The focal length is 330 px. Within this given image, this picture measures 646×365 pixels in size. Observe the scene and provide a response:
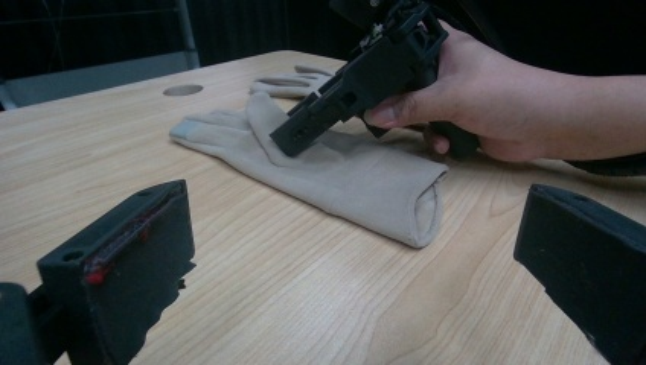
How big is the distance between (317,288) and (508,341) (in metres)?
0.085

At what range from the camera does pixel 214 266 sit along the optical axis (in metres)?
0.175

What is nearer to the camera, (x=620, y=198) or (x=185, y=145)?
(x=620, y=198)

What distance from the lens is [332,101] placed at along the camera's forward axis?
21.3 centimetres

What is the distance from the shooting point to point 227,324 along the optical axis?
0.478ft

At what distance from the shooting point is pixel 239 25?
0.982 metres

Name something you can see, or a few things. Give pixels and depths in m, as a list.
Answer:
- glove (358, 178): 0.241 m

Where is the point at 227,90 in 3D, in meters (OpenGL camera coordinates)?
(-0.123, 0.120, -0.426)

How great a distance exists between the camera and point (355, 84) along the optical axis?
20.6 centimetres

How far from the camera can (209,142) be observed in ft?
0.946

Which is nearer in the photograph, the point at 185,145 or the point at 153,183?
the point at 153,183

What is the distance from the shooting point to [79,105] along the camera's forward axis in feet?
1.270

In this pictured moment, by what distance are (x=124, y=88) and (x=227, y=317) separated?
0.408 meters

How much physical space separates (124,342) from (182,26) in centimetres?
104.7

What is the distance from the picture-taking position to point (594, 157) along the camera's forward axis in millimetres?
219

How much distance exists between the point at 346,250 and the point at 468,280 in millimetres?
64

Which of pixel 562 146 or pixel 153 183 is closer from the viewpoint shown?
pixel 562 146

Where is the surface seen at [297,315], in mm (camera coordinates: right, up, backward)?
(-12, -60, -150)
